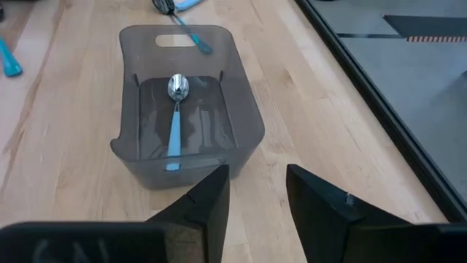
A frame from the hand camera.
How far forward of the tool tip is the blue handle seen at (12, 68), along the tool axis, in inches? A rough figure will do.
9 inches

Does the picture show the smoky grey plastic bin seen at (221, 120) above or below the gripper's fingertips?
above

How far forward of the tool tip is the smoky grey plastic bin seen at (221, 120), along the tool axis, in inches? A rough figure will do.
9 inches

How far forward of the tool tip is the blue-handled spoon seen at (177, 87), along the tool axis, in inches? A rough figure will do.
9 inches

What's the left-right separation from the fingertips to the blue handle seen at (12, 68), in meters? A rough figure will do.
left: 0.31 meters

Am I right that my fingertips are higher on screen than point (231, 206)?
yes

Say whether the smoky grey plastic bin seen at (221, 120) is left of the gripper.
yes

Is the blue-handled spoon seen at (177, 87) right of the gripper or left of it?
left

